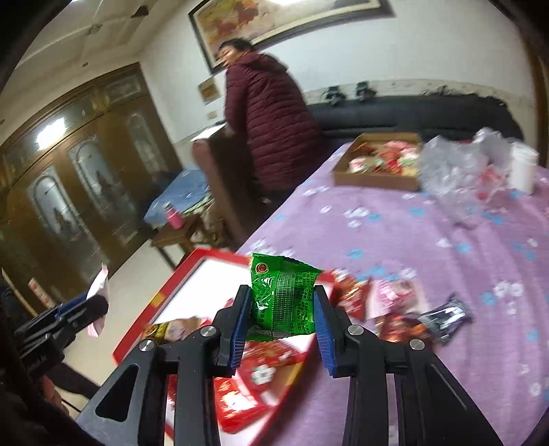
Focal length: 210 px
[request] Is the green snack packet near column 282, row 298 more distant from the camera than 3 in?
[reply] Yes
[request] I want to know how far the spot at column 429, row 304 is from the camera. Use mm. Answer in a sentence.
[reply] The camera sees the spot at column 429, row 304 at a depth of 196 mm.
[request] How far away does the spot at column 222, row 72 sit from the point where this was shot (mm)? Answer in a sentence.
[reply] The camera is separated from the spot at column 222, row 72 by 1687 mm.
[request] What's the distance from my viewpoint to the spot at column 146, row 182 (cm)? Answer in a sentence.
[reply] The range from the camera to the spot at column 146, row 182 is 255.5 cm.
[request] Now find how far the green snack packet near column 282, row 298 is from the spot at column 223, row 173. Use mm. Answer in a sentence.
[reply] The actual distance between the spot at column 223, row 173 and the green snack packet near column 282, row 298 is close to 1288 mm.
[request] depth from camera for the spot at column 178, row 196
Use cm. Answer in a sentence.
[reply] Relative to the camera, the spot at column 178, row 196 sits at a depth of 206.2 cm.
